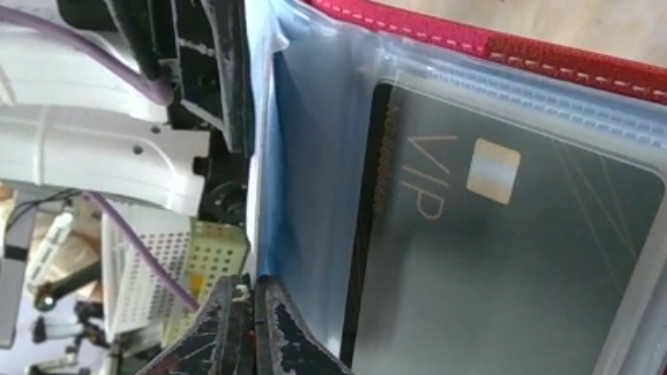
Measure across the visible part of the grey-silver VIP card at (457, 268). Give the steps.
Real span: about 5.2 cm
Edges: (356, 240), (619, 314)
Apparent span = sqrt((619 - 356)^2 + (314 - 240)^2) = 273 px
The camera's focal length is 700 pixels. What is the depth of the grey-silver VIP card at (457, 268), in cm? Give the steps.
Distance = focal length * real span / apparent span = 700 * 5.2 / 273 = 13.3 cm
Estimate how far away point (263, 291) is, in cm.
12.8
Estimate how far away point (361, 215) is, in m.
0.147
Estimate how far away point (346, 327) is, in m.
0.158
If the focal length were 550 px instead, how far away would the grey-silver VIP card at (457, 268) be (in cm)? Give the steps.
Distance = focal length * real span / apparent span = 550 * 5.2 / 273 = 10.5 cm
